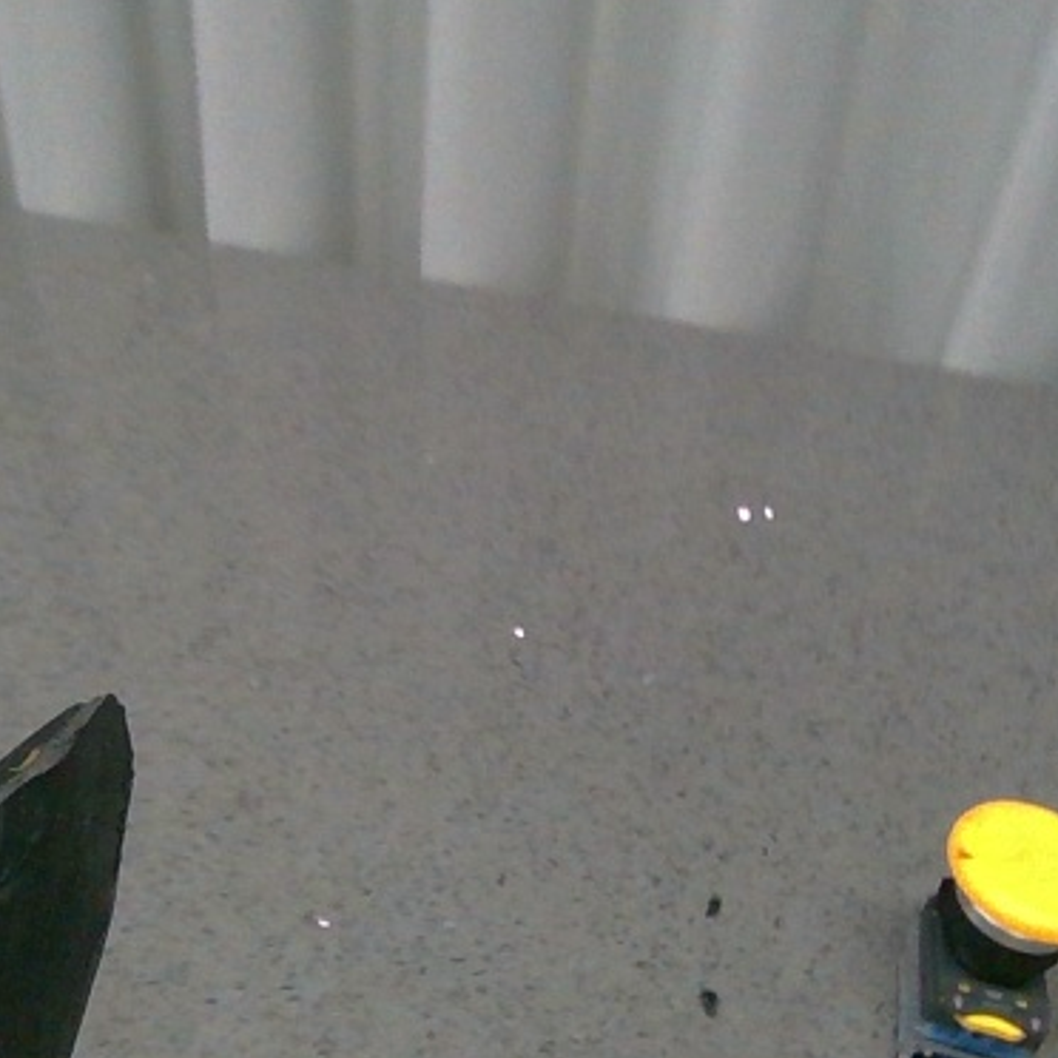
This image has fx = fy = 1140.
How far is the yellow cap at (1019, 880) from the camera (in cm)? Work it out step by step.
Real size ~ 3.5 cm
Edges: (995, 799), (1038, 943)
Apparent size = sqrt((1038 - 995)**2 + (943 - 799)**2) = 150 px
Depth = focal length * real size / apparent size = 1140 * 3.5 / 150 = 26.6 cm
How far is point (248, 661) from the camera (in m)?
0.426
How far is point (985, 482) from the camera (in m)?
0.550
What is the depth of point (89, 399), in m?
0.586
